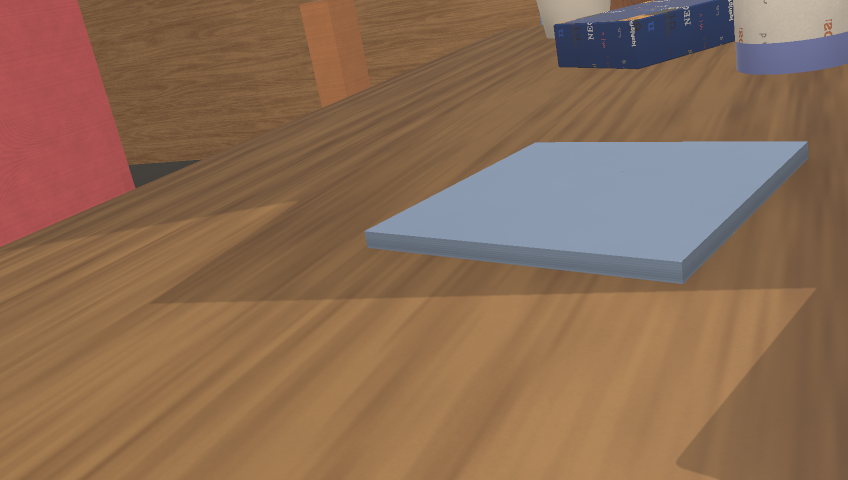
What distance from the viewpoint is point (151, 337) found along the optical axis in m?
0.209

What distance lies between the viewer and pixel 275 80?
15.144 ft

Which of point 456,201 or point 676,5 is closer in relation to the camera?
point 456,201

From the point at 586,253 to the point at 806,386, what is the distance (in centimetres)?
6.9

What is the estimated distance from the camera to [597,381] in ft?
0.488

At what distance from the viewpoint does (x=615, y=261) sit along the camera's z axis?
7.52 inches

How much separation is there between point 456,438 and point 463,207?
119 mm

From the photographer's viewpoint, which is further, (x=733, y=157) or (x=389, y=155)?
(x=389, y=155)

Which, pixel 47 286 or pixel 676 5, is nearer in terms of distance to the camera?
pixel 47 286

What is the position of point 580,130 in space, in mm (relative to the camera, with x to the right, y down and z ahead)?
(68, -48, 345)

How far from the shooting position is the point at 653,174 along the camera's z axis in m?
0.246

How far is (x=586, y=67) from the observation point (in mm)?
505

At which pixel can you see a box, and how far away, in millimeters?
(644, 34), 462 millimeters

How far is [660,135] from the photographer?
31.2 cm

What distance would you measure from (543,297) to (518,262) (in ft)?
0.076

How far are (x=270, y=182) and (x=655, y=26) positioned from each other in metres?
0.252

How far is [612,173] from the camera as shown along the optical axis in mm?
255

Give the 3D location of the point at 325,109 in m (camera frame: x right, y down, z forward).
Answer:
(-0.067, -0.089, 0.540)
